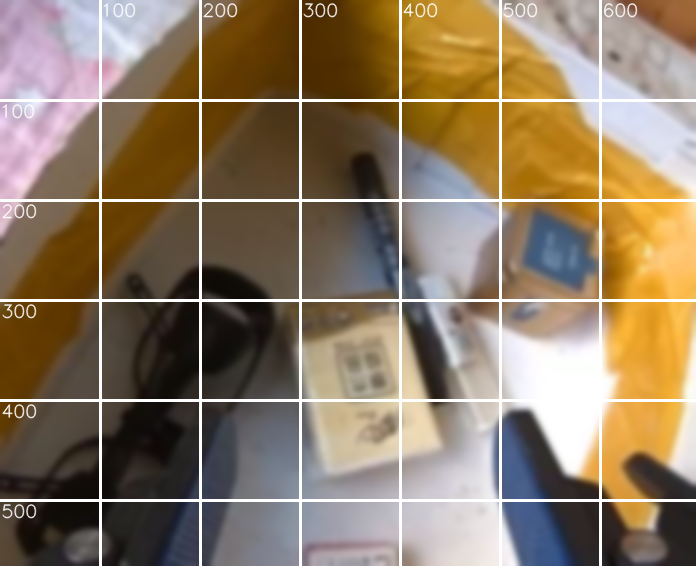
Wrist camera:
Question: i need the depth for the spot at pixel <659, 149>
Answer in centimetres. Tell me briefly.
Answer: Roughly 25.6 centimetres.

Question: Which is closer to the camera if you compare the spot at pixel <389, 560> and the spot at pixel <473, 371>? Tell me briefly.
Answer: Pretty sure it's the spot at pixel <389, 560>.

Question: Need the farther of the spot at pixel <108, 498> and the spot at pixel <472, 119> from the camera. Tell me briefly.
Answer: The spot at pixel <472, 119> is deeper.

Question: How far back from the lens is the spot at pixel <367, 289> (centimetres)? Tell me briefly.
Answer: Roughly 30.9 centimetres.

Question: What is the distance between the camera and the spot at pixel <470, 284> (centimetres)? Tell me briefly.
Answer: Looks like 32.5 centimetres.

